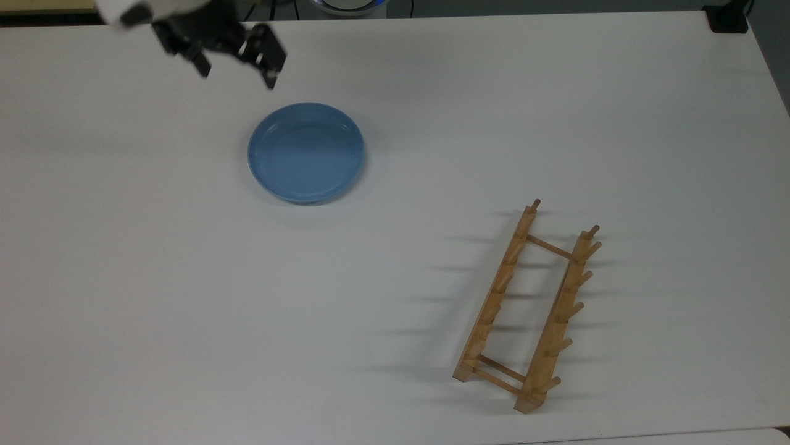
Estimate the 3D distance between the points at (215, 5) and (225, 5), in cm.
1.9
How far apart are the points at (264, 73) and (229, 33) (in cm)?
7.5
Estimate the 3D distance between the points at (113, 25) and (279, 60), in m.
0.189
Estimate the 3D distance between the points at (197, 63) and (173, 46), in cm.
3.6
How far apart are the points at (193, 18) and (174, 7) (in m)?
0.026
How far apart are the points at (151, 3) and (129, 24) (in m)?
0.033
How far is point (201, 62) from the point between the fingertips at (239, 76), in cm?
4.9
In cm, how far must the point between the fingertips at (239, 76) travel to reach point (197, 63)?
5.4
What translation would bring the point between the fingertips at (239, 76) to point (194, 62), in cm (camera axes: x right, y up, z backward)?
-4.8, 1.0, 2.9
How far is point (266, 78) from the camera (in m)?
0.695
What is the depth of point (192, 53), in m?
0.667
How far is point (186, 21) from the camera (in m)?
0.574
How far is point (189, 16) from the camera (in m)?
0.566
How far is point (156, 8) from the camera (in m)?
0.538
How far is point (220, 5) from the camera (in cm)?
58.0
